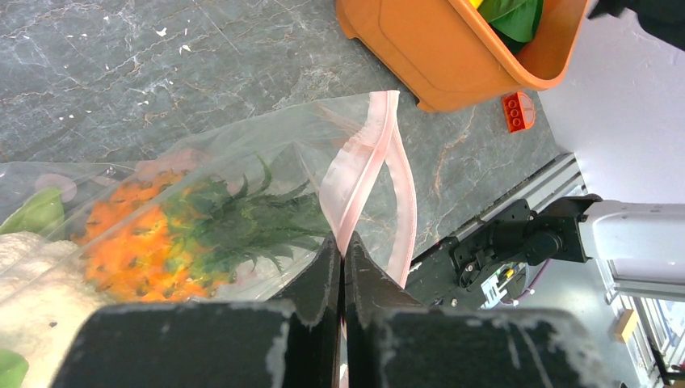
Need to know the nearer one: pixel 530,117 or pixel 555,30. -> Pixel 555,30.
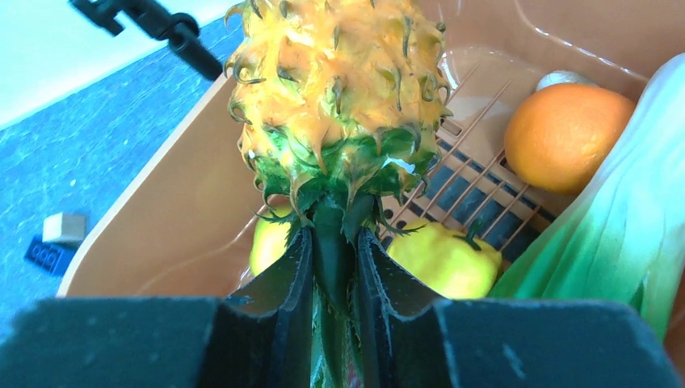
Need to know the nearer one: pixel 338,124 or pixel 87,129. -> Pixel 338,124.
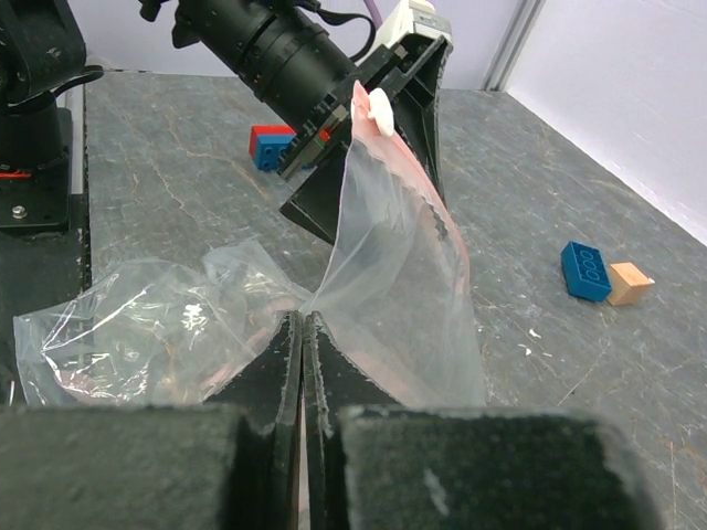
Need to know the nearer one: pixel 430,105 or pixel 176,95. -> Pixel 430,105.
